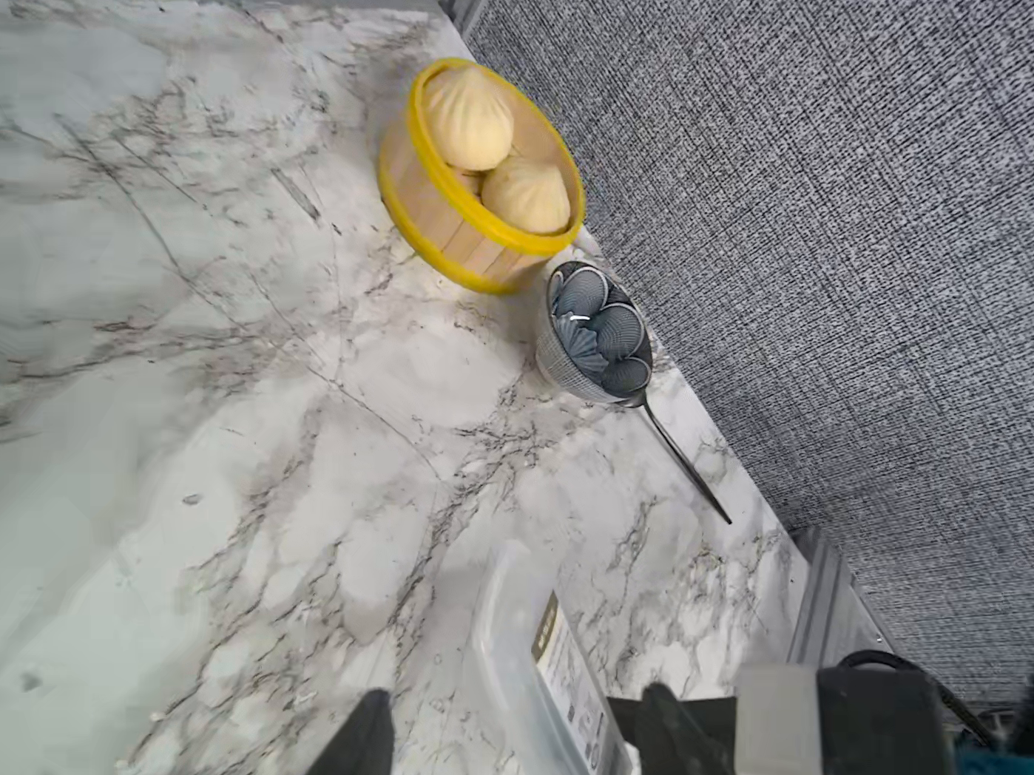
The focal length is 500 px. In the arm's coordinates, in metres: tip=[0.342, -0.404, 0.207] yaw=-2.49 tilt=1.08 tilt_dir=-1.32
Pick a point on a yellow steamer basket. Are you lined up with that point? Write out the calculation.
Yellow steamer basket: pixel (470, 245)
Going straight down, the gripper lands at: (273, 706)
Error right in the picture ≈ 0.072 m
Error up in the picture ≈ 0.281 m
Picture right, in the arm's axes = (cos(yaw), sin(yaw)) = (cos(-2.49), sin(-2.49)) = (-0.795, -0.606)
Picture up, in the arm's axes = (-sin(yaw), cos(yaw)) = (0.606, -0.795)
Move = error right × picture right + error up × picture up = 0.072 × (-0.795, -0.606) + 0.281 × (0.606, -0.795) = (0.113, -0.267) m
New position = tip + move = (0.342, -0.404) + (0.113, -0.267) = (0.455, -0.671) m
Distance to move = √(0.113² + (-0.267)²) = 0.290 m
Lined up (within 0.02 m)? 0.290 ≥ 0.02, so no
